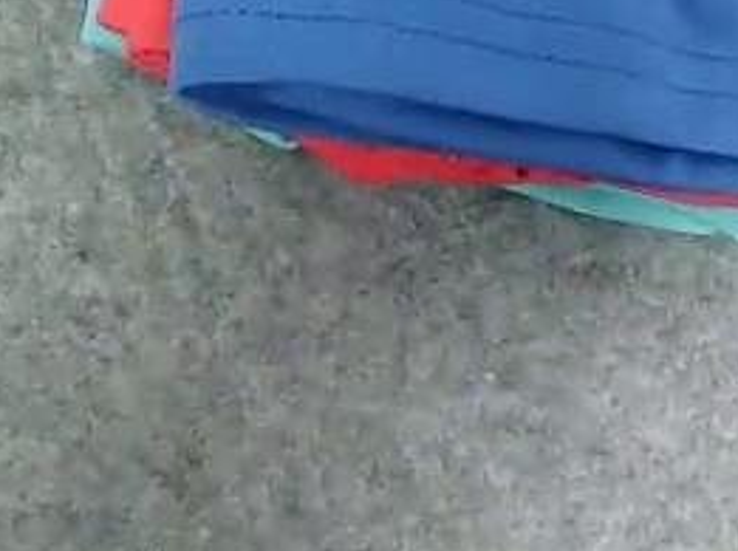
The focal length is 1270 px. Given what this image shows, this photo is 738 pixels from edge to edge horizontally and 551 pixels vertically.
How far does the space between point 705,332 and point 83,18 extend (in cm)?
14.4

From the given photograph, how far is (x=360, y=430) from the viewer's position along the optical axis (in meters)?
0.264

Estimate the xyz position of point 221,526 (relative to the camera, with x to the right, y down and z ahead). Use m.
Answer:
(-0.030, 0.051, 0.257)

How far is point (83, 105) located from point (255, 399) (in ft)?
0.214

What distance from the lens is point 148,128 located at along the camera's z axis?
0.859 feet

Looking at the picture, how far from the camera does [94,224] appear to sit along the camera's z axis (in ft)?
0.848

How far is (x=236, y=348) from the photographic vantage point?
0.261 m

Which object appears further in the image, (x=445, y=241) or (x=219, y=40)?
(x=445, y=241)

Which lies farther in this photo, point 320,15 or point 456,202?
point 456,202

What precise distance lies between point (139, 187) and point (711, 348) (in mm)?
127

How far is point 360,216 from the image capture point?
268 mm

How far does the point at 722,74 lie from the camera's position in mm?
223

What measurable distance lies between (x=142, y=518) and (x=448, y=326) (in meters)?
0.073

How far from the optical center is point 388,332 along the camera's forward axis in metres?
0.267

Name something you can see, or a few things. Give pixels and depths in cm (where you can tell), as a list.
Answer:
- red shirt [541,173]
- teal shirt [668,218]: 27.0 cm

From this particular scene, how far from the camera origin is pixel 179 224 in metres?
0.261

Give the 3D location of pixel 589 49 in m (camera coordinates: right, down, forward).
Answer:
(0.037, -0.038, 0.216)
